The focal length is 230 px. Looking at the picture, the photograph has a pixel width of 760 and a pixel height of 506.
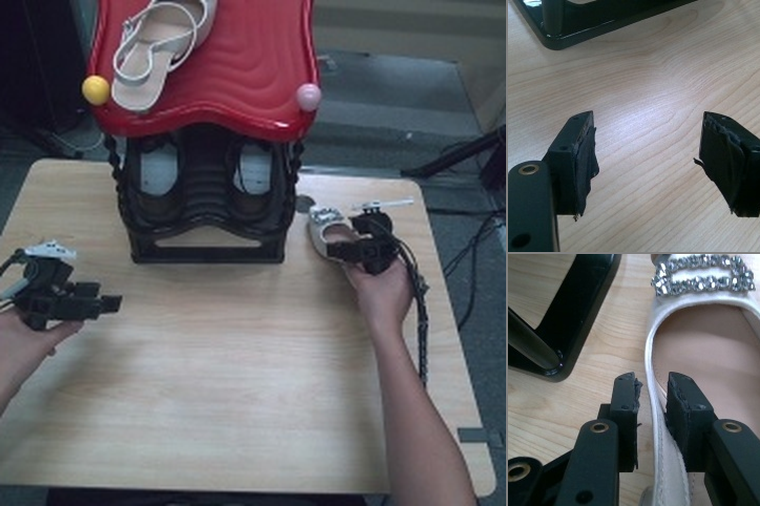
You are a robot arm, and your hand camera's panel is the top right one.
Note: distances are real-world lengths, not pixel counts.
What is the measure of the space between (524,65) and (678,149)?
141 mm

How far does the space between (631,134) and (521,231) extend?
0.138m

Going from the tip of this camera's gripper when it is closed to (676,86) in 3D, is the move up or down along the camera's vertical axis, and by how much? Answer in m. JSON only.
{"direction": "up", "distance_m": 0.039}

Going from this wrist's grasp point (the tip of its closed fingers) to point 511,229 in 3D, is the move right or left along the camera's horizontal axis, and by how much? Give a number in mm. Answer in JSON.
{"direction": "left", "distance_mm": 32}

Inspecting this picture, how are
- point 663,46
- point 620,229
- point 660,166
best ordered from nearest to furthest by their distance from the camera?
point 620,229 < point 660,166 < point 663,46

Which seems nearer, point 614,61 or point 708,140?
point 708,140

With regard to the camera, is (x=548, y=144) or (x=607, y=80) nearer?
(x=548, y=144)

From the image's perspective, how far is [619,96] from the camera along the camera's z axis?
0.192 meters

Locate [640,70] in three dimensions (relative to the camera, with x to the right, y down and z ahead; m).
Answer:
(0.006, -0.050, 0.209)

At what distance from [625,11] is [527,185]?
0.203 m

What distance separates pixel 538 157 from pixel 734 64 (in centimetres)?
21.7

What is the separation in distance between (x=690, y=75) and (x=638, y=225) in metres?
0.146

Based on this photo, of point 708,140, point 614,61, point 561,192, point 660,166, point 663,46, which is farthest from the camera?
point 663,46

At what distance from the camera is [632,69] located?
20.7 cm

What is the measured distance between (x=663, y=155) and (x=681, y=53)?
112 mm

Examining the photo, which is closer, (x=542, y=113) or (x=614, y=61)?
(x=542, y=113)

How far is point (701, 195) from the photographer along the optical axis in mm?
180

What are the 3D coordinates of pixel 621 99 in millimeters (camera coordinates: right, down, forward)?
(-10, -22, 192)

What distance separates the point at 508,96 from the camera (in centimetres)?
16.4

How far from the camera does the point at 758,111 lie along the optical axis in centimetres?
23.3

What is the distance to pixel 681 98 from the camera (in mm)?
211

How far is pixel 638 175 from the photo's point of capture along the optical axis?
17.1cm

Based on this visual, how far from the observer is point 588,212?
15.1 cm

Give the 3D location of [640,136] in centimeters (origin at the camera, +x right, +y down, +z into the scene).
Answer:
(0.5, 0.8, 18.4)

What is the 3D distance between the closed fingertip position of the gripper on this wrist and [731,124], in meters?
0.039

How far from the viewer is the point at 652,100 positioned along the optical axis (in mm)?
201

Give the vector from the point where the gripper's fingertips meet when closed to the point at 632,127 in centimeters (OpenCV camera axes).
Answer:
(-0.7, -0.1, 7.3)
